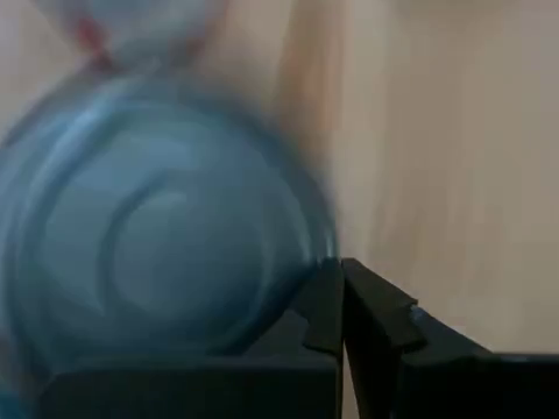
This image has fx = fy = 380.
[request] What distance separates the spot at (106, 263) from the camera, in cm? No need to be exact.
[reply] about 14 cm
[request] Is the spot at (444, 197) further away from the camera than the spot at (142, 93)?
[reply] no
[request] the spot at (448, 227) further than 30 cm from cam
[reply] no
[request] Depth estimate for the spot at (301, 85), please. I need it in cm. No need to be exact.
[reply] about 16 cm
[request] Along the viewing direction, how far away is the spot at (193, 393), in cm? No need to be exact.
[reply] about 4 cm
